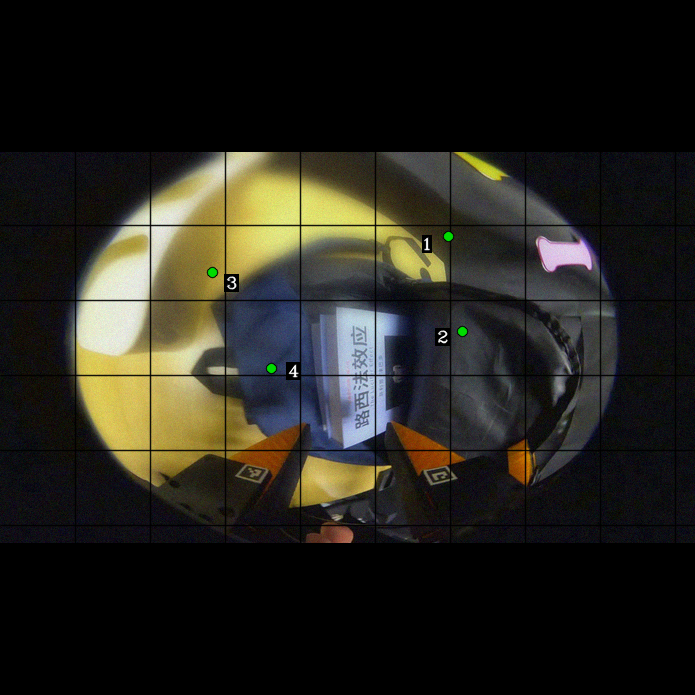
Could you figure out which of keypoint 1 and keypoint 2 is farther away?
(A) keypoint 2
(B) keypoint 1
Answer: (B)
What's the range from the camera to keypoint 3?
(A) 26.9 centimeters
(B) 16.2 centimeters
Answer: (B)
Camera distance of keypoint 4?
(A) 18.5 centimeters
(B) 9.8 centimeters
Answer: (A)
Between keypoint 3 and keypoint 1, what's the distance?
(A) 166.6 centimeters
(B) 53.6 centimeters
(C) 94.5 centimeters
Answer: (B)
